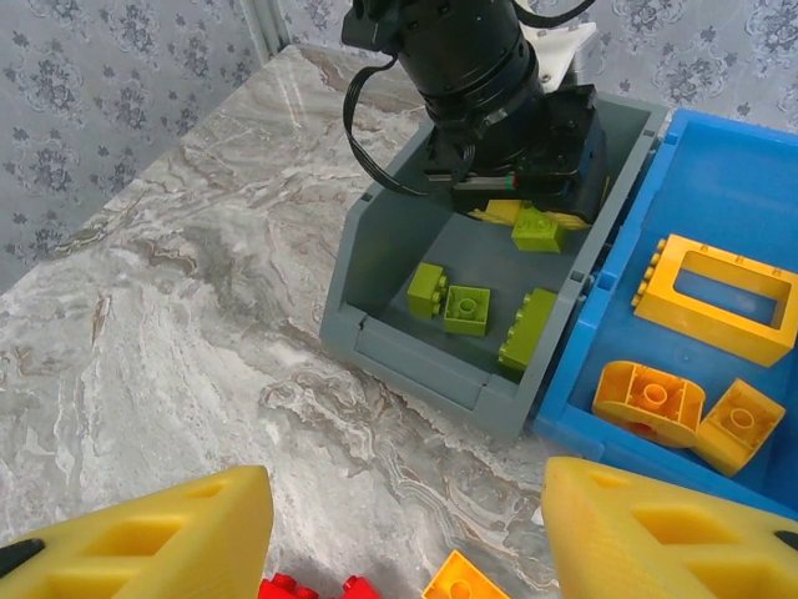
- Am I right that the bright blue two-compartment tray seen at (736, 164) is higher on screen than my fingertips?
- yes
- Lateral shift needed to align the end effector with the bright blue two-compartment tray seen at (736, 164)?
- right by 23.9 cm
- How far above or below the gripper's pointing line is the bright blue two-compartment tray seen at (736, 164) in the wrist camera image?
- up by 1.3 cm
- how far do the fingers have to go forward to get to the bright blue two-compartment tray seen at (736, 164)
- about 28.2 cm
